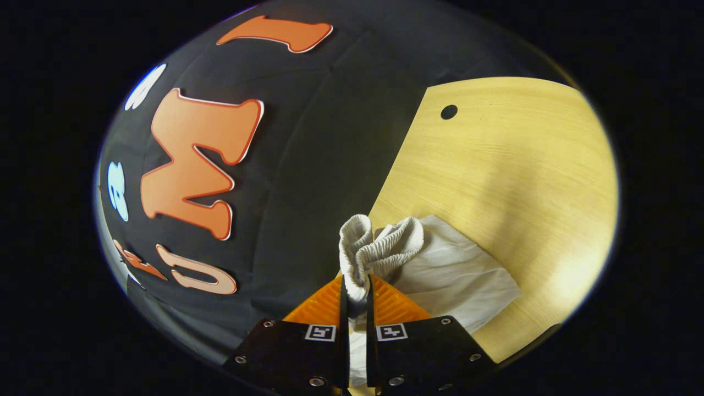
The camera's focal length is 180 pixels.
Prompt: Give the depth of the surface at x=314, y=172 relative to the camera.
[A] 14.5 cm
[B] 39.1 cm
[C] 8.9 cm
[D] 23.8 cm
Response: [B]

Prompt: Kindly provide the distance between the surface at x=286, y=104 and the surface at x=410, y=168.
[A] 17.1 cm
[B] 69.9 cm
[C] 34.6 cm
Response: [C]

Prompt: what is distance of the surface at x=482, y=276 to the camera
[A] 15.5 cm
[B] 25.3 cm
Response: [A]

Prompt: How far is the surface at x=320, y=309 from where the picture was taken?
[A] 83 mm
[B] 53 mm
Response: [A]

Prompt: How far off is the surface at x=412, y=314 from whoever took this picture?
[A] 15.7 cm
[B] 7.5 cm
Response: [B]

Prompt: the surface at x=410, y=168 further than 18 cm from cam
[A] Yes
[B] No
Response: [A]

